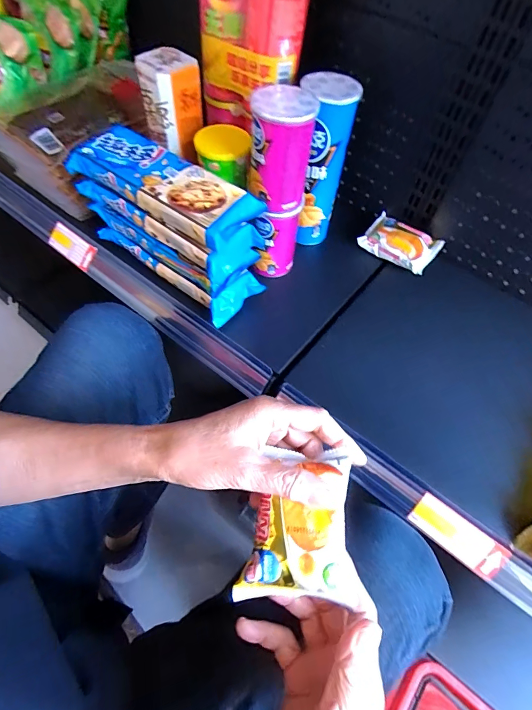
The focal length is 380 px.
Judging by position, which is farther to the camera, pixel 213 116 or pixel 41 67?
pixel 41 67

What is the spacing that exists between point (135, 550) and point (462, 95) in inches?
32.13

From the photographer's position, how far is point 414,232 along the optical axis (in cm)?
58.4

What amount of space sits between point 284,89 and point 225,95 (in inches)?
5.82

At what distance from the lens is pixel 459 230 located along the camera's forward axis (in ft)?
1.841

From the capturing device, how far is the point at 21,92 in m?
0.586

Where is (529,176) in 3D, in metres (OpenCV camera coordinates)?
(0.321, -0.218, 0.460)

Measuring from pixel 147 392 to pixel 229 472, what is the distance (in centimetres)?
20.9

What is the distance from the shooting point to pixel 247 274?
50.3 cm

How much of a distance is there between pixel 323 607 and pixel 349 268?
0.543m

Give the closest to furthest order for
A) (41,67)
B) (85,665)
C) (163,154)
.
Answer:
(85,665)
(163,154)
(41,67)

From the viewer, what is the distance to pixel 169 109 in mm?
450

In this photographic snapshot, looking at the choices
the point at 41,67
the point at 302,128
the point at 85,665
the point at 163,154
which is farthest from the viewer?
the point at 41,67

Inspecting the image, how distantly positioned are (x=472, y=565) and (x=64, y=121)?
744 millimetres

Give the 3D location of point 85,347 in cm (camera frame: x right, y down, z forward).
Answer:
(-19.2, -0.8, 40.0)

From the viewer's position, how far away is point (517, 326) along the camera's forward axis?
0.562 meters

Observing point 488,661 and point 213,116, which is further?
point 488,661

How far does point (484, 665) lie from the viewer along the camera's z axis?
65.2 centimetres

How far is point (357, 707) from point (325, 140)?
52.5cm

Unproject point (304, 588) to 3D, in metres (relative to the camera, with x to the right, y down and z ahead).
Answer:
(0.026, 0.157, 0.254)

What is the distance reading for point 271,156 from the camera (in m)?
0.413

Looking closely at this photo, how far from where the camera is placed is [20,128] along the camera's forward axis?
0.519 m

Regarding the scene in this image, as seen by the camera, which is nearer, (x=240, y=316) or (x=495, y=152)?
(x=495, y=152)
